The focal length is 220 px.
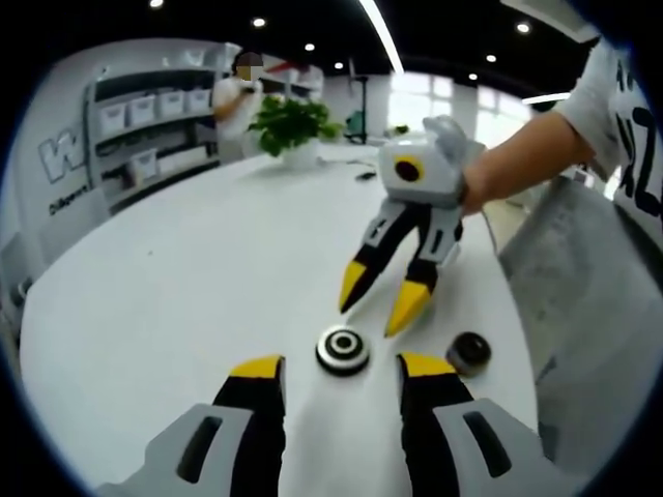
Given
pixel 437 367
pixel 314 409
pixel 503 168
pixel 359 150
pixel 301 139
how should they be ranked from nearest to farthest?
pixel 437 367, pixel 314 409, pixel 503 168, pixel 301 139, pixel 359 150

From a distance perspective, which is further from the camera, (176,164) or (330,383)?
(176,164)

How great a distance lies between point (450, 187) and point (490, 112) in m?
5.11

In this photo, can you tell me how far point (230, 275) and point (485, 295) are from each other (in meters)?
0.33

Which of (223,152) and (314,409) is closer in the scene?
(314,409)

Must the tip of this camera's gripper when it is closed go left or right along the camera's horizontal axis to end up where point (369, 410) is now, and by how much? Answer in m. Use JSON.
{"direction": "right", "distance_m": 0.020}

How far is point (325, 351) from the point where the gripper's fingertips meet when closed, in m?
0.05

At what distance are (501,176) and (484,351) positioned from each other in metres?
0.21

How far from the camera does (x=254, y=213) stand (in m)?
0.43

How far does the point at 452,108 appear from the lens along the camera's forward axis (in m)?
3.35

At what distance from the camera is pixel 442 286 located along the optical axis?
0.817 ft

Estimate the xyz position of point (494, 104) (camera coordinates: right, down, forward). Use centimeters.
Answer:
(327.9, -314.0, 289.2)

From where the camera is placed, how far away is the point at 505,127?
9.981 feet

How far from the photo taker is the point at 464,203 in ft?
0.68

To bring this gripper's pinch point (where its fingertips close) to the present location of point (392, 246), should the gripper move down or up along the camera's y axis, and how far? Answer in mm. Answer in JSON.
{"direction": "up", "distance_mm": 66}

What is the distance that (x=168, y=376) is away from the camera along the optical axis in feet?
0.44

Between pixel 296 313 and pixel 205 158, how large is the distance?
253.9cm

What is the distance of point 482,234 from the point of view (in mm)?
373

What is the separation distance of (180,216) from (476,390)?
0.63m

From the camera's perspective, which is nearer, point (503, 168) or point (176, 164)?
point (503, 168)

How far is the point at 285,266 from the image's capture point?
0.923 feet

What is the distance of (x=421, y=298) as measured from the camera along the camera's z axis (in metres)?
0.16

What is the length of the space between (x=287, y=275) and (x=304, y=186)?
0.39 metres

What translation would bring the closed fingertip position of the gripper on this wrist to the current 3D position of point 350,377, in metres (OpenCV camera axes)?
(0.007, 0.040, 0.042)

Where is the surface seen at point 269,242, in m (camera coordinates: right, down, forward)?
(-0.106, -0.018, 0.332)

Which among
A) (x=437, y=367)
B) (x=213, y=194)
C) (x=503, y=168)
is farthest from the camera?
(x=213, y=194)

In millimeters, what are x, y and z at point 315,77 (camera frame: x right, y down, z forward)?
(-425, -3393, 3200)
